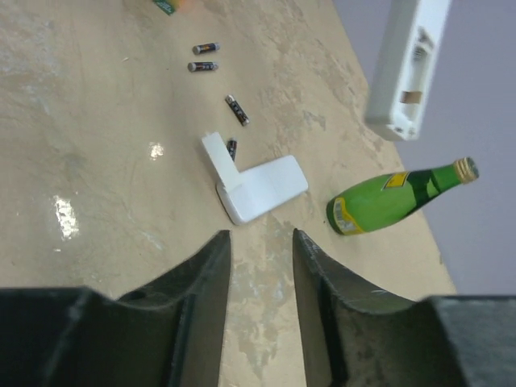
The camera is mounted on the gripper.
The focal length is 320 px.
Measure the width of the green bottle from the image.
My estimate is 2.0 inches.
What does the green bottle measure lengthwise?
Estimated 7.3 inches.
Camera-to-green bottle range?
The depth is 15.2 inches.
